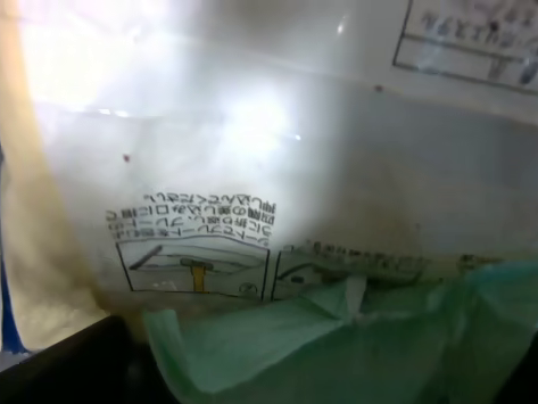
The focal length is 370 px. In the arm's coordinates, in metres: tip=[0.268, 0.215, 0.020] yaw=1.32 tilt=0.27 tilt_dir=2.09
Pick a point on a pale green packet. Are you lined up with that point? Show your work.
Pale green packet: at (418, 346)
Where the gripper would land: (291, 336)
Offset right in the picture ~ 0.025 m
Offset up in the picture ~ 0.007 m (measured parallel to the ground, though from here the point appears below the landing spot)
Picture right, in the arm's axes = (cos(yaw), sin(yaw)) = (cos(1.32), sin(1.32)) = (0.248, 0.969)
Picture up, in the arm's axes = (-sin(yaw), cos(yaw)) = (-0.969, 0.248)
Move = offset right * picture right + offset up * picture up = 0.025 * (0.248, 0.969) + 0.007 * (-0.969, 0.248) = (-0.001, 0.026) m
New position = tip + move = (0.268, 0.215) + (-0.001, 0.026) = (0.267, 0.241) m
Distance to move = sqrt((-0.001)**2 + 0.026**2) = 0.026 m
Lined up (within 0.02 m)? 0.026 >= 0.02, so no
